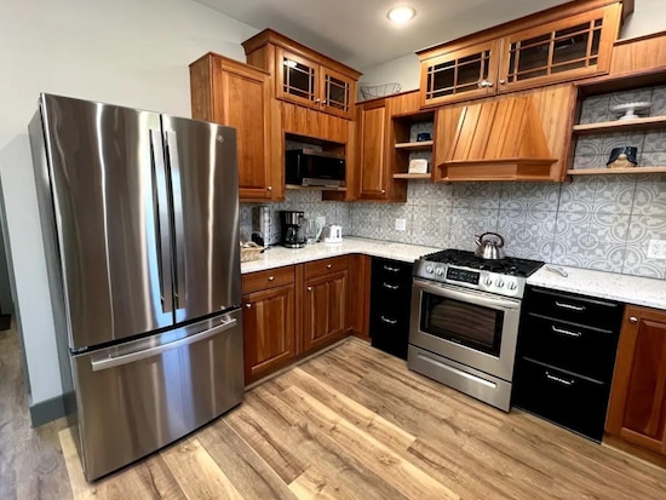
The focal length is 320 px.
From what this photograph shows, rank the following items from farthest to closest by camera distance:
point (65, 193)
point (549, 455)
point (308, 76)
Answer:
1. point (308, 76)
2. point (549, 455)
3. point (65, 193)

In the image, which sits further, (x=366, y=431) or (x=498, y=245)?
(x=498, y=245)

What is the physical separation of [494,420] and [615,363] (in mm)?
781

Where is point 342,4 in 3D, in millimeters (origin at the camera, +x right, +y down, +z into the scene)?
(68, -1786, 2264)

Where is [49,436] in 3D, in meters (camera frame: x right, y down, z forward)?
(-1.68, 1.10, 1.92)

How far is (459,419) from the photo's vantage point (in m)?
2.10

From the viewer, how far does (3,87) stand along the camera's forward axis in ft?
5.61

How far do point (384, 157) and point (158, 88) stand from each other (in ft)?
6.32

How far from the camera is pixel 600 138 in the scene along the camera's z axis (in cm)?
214

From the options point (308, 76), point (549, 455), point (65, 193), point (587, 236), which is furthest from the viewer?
point (308, 76)

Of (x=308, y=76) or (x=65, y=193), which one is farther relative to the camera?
(x=308, y=76)

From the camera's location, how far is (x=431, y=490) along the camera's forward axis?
5.25 ft

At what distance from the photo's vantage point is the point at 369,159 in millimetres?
3150

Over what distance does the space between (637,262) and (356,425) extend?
2153 mm

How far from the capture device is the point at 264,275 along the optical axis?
90.3 inches

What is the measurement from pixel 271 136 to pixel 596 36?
2223 millimetres

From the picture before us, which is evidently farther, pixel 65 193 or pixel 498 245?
pixel 498 245

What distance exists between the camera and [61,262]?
1.43 m

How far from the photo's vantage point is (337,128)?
9.98 ft

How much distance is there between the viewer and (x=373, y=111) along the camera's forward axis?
307 centimetres

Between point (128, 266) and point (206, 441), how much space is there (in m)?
1.12

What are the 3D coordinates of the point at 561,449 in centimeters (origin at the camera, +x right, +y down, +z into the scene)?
(133, 116, 185)

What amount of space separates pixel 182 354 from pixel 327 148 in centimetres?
235
